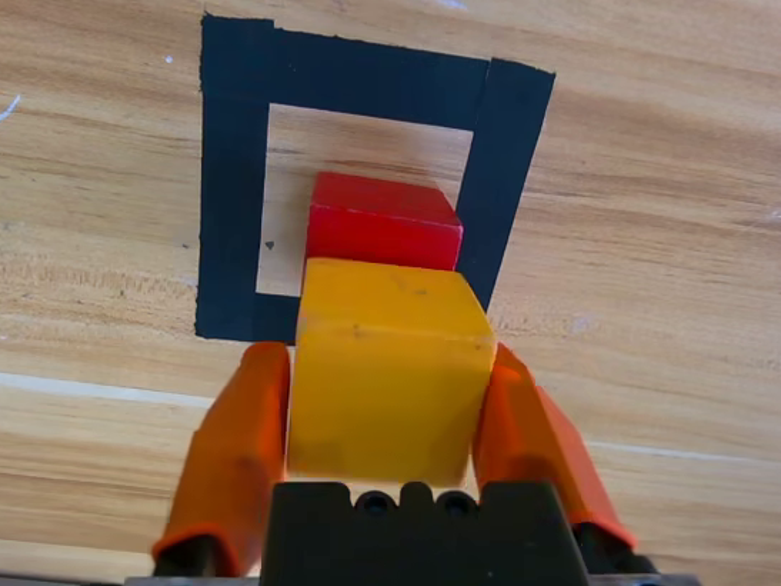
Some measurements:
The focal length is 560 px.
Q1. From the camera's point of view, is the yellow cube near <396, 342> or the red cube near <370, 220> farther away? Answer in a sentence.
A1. The farther one is the red cube.

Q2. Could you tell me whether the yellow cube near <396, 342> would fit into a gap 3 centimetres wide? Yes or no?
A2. No.

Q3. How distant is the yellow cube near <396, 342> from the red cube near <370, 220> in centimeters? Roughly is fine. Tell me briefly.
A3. About 4 centimetres apart.

